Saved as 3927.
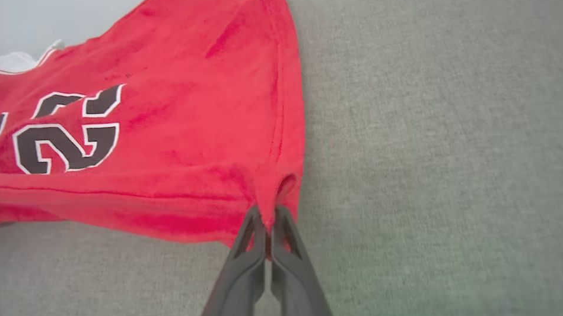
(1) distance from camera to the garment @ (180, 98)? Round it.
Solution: 9 inches.
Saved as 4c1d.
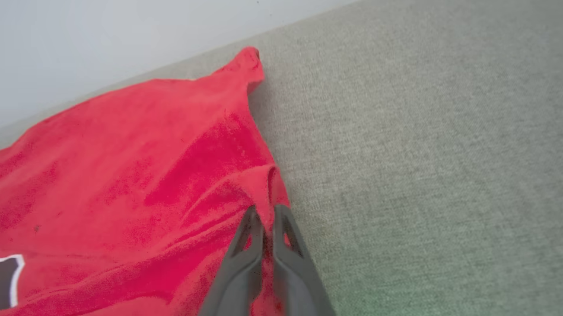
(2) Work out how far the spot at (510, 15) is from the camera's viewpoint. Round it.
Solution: 8 inches.
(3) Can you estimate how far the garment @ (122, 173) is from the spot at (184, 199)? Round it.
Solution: 2 inches.
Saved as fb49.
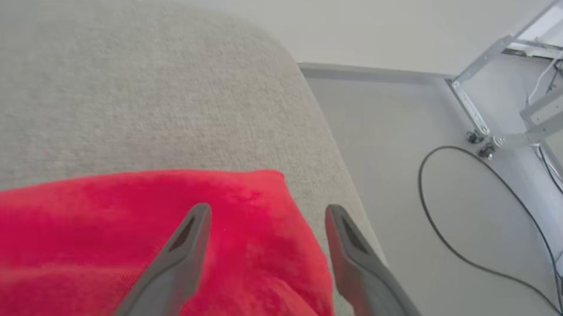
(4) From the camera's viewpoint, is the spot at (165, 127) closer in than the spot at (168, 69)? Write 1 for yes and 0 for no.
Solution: 1
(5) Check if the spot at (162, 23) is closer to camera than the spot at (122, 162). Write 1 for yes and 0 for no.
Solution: 0
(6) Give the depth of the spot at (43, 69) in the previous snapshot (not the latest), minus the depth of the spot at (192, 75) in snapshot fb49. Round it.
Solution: 9 inches.
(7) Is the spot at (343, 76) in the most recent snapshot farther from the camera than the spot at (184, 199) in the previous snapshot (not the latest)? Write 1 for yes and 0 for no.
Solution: 1
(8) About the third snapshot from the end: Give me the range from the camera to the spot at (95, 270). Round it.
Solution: 7 inches.
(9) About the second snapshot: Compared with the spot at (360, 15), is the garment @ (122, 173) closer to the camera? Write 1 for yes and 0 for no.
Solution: 1
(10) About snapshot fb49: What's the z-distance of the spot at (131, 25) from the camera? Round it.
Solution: 10 inches.
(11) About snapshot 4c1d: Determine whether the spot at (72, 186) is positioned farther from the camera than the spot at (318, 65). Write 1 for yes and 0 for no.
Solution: 0
